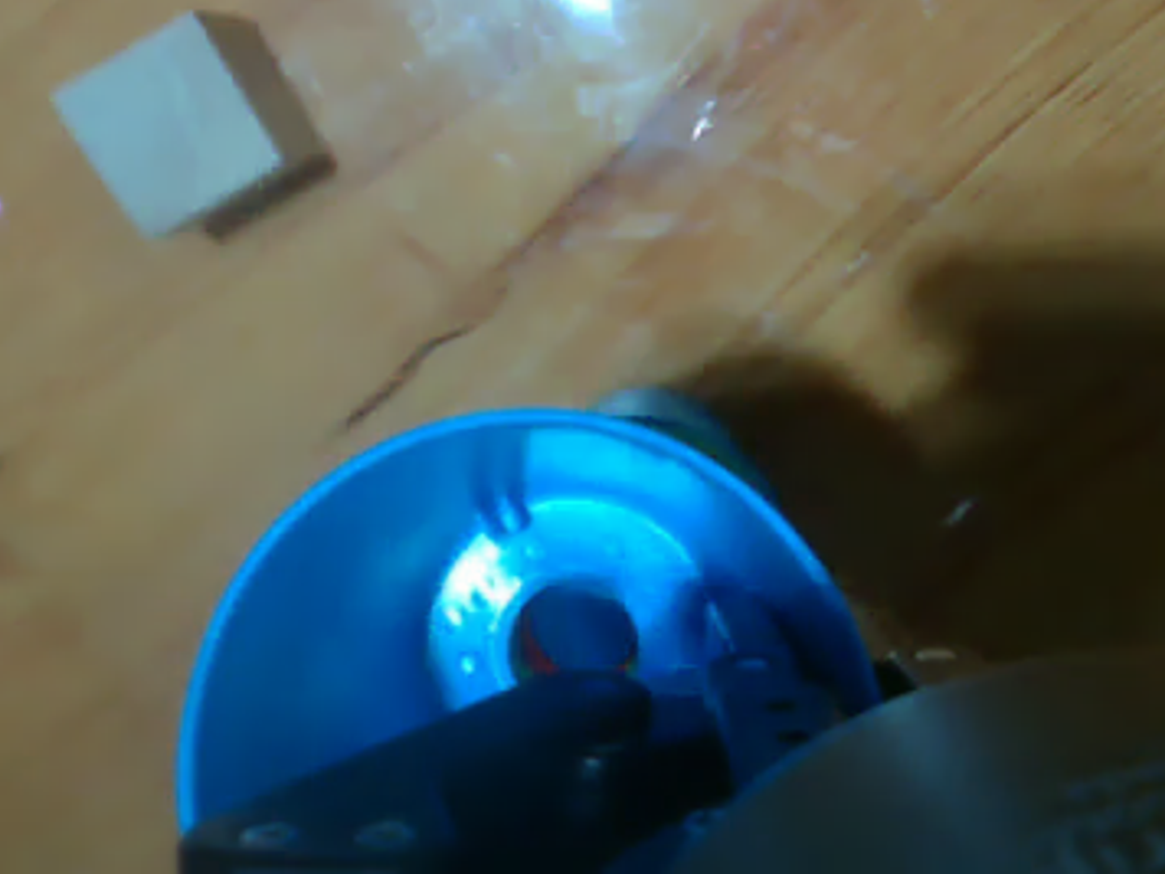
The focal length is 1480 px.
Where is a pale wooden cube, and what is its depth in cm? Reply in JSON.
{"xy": [181, 116], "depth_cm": 40.6}
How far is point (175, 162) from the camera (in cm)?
40.8
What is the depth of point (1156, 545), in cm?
44.6
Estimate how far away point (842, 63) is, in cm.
43.5
